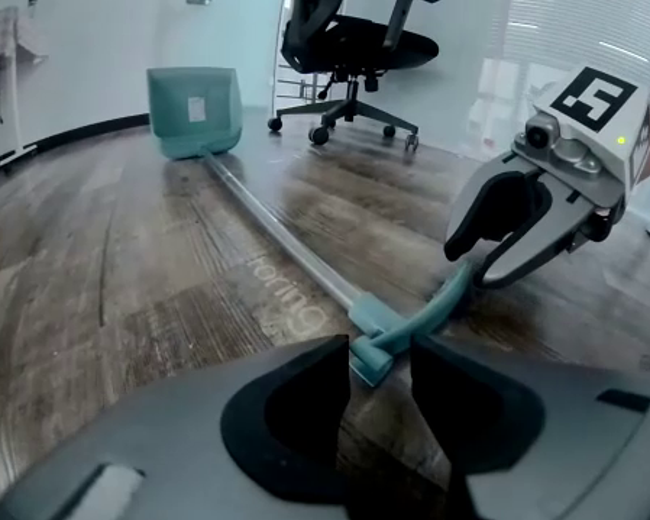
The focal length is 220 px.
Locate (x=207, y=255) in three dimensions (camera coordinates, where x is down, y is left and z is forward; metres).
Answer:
(-0.002, 0.108, 0.199)

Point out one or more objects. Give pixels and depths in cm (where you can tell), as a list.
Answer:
- wooden floor [86,280]
- grey pole [280,238]: 21.7 cm
- dustpan [194,110]: 49.5 cm
- black office chair [345,21]

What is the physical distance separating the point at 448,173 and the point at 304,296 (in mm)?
554

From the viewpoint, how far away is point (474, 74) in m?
0.643

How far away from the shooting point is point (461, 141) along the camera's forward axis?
850 millimetres

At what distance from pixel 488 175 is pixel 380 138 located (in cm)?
101.1

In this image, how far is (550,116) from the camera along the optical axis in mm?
84

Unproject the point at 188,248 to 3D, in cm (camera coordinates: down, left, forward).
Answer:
(-0.8, 13.3, 20.6)

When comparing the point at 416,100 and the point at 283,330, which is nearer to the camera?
the point at 283,330

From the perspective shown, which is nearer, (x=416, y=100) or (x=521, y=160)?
(x=521, y=160)

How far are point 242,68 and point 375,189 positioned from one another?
2.195m

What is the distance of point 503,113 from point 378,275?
1098 millimetres

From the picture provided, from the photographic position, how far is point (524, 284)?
162 millimetres

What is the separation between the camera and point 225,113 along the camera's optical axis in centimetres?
54.2

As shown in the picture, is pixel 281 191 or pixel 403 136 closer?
pixel 281 191

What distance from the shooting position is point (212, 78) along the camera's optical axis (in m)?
0.472

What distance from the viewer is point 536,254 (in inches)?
3.93

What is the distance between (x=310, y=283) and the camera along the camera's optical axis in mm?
174
